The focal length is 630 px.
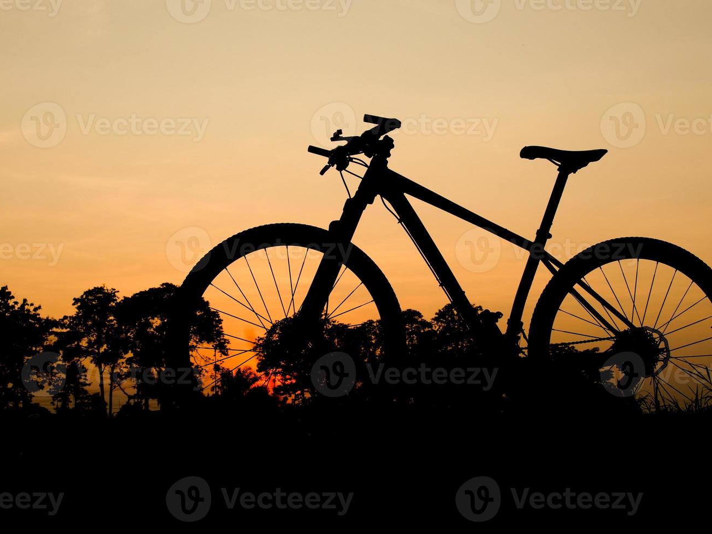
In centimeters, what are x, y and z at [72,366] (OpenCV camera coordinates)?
(-1454, 513, 3292)

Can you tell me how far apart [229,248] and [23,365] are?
3502cm

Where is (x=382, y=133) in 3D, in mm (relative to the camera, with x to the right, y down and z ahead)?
(184, -908, 4313)

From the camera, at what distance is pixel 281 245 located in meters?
3.85

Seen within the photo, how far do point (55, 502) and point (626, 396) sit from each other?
3.90 metres

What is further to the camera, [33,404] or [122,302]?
[122,302]

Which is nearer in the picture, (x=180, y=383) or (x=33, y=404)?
(x=180, y=383)

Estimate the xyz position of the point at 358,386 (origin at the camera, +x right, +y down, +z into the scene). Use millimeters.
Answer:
(16, 804, 4263)

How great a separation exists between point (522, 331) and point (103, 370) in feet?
110

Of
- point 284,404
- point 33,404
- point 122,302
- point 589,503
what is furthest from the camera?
point 122,302

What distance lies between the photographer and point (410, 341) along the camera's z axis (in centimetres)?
1458

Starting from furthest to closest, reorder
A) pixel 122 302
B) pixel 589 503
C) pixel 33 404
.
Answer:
pixel 122 302 > pixel 33 404 > pixel 589 503

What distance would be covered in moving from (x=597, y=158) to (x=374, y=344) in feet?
7.47

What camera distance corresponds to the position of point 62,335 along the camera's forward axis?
120 ft

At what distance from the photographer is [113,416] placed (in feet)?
17.3

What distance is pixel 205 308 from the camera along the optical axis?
4.22m

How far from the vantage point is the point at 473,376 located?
14.7ft

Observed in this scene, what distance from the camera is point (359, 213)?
13.8ft

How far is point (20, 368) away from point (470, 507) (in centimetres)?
3538

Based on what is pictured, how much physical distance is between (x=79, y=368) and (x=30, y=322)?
3735 millimetres

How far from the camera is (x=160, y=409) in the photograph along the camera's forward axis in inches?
154

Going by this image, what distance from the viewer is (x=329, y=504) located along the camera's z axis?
130 inches

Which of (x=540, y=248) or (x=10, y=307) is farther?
(x=10, y=307)
